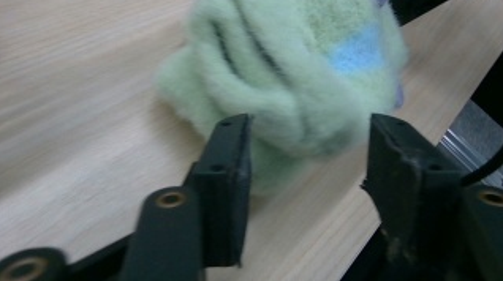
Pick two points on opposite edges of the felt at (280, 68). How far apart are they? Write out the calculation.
Physical span ≈ 9.4 cm
Opposite edges: (190, 119), (390, 8)
Span in the image = sqrt((390 - 190)^2 + (119 - 8)^2) = 229 px
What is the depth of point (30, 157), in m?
0.115
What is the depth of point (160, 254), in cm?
5.5
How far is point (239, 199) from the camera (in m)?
0.078
